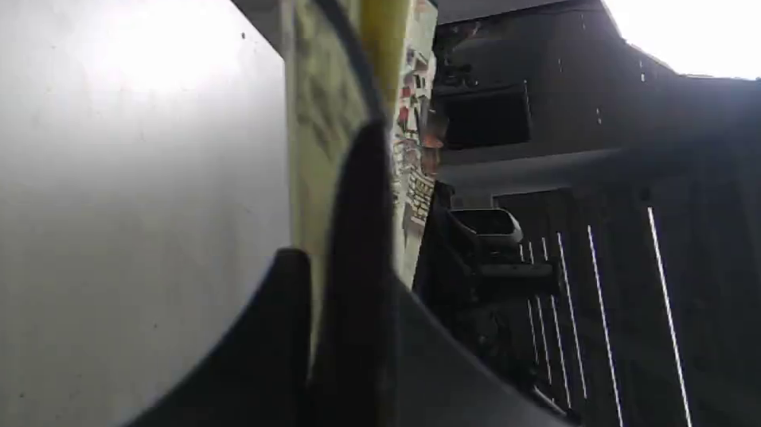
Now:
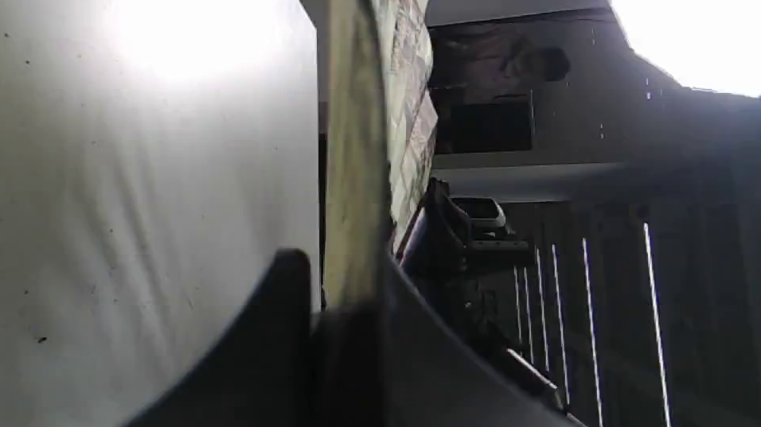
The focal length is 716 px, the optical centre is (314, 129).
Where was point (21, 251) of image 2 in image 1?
out of view
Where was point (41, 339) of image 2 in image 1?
out of view
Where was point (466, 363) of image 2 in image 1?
on the gripper
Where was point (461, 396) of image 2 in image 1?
on the gripper
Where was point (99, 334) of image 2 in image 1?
out of view
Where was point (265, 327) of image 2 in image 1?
on the gripper
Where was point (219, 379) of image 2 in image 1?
on the gripper
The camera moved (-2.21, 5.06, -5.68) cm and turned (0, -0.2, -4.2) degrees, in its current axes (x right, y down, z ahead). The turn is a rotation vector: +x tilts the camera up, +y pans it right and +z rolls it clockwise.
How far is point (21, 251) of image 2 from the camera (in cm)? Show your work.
Same point in image 1: out of view, so can't triangulate
Estimated depth ≈ 25.0 cm
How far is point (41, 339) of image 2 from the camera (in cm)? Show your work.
Same point in image 1: out of view, so can't triangulate
Estimated depth ≈ 25.9 cm
